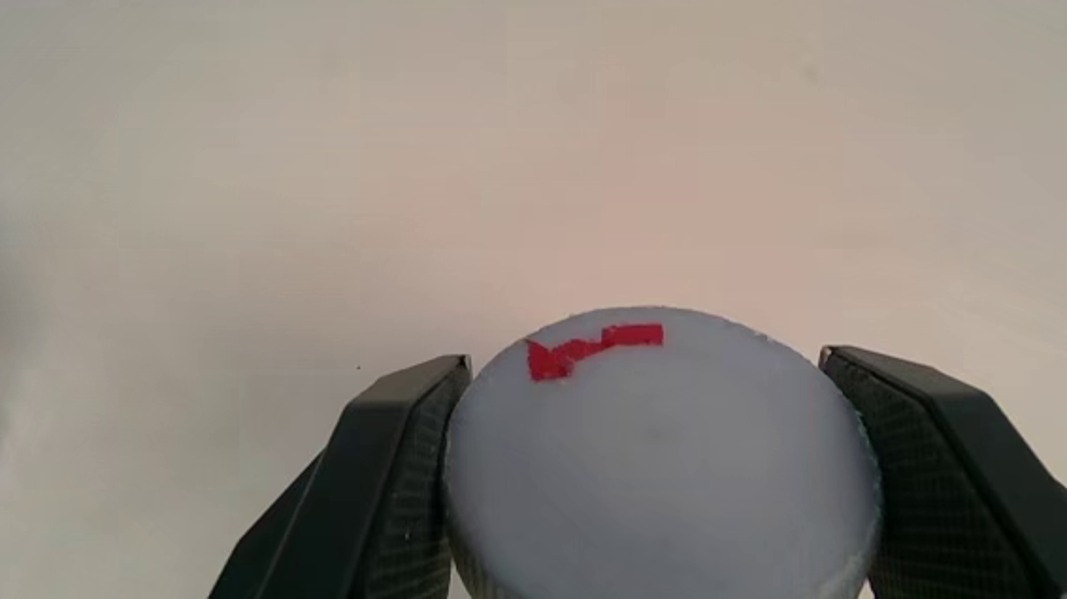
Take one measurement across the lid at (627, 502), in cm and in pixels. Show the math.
Real size ~ 4.5 cm
Opposite edges: (447, 502), (881, 502)
Size in pixels = 881 - 447 = 434 px
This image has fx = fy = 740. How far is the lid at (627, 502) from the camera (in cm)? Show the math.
Depth = focal length * real size / size in pixels = 740 * 4.5 / 434 = 7.7 cm
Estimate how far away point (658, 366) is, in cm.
8.7
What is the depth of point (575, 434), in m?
0.079
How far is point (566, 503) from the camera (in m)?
0.073
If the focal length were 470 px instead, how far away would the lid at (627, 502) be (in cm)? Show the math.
Depth = focal length * real size / size in pixels = 470 * 4.5 / 434 = 4.9 cm
